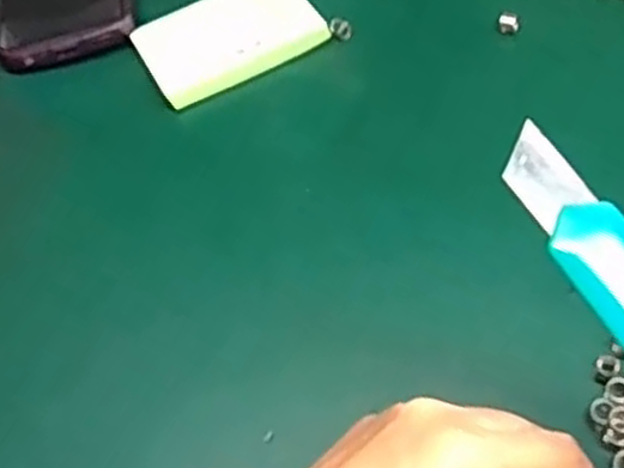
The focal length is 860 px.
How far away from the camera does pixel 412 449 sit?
0.27 metres

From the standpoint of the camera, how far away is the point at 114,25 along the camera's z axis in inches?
20.06

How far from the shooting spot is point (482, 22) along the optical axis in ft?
1.60

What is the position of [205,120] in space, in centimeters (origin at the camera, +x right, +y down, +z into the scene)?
(-5.5, -6.2, 47.7)

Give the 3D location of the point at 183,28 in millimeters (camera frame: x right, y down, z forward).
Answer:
(-70, -116, 499)

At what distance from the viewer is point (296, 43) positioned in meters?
0.49

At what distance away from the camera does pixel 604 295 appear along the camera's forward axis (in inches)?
9.04

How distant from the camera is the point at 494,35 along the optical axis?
480mm

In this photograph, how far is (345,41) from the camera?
0.49 metres

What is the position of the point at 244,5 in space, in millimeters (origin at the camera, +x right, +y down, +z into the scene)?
(-37, -131, 501)

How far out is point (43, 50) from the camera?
0.51m

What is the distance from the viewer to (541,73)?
1.508 ft
